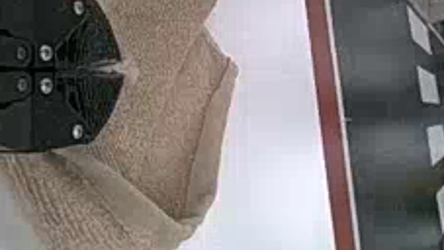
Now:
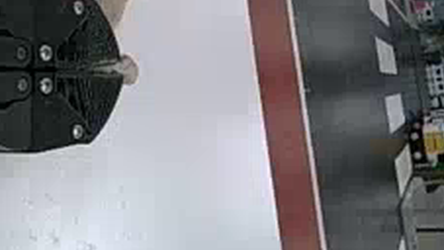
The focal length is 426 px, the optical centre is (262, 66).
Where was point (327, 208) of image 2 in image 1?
[366, 242]
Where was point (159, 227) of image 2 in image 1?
out of view
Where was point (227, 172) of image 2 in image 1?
[292, 219]
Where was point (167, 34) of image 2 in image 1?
[239, 80]
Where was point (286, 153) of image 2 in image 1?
hidden
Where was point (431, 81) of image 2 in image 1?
out of view
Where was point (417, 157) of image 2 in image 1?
out of view
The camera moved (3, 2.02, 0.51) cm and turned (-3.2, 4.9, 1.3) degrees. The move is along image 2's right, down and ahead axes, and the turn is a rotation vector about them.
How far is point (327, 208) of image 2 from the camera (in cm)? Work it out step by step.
In image 1: (366, 242)
Lens distortion: small
Corrected for the turn = (366, 242) rotated by (3.2, -4.9, -1.3) degrees = (330, 210)
Disparity in x = 330 - 327 = 3 px, too small to triangulate
Depth ≈ 325.0 cm
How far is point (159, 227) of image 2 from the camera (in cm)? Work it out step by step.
In image 1: out of view, so can't triangulate
Depth ≈ 31.5 cm
